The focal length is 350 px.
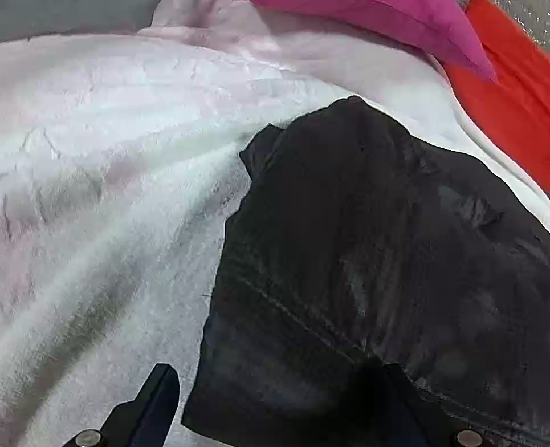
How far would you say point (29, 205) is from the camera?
0.478ft

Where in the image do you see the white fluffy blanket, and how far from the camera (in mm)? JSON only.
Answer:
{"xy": [56, 230], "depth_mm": 144}

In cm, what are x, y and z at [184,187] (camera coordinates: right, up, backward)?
(-5.0, 2.1, -18.8)

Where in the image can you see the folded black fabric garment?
[387, 276]

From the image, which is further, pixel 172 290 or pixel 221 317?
pixel 172 290

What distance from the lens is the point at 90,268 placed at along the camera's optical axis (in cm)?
13.9

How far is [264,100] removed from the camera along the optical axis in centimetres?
29.6

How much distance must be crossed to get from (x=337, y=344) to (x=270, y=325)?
0.94 inches

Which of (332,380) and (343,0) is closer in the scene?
(332,380)

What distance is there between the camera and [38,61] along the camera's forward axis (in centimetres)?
23.3

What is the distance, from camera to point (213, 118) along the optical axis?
243mm

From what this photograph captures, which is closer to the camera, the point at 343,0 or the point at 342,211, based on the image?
the point at 342,211

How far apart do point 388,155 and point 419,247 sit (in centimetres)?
6.6

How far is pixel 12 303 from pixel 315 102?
1.012 feet

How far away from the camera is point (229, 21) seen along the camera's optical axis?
388mm

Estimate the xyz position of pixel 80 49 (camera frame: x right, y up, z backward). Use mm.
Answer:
(-179, 172, -264)

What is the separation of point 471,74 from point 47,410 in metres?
0.814

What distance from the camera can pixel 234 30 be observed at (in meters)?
0.390

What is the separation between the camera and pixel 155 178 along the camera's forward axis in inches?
7.29
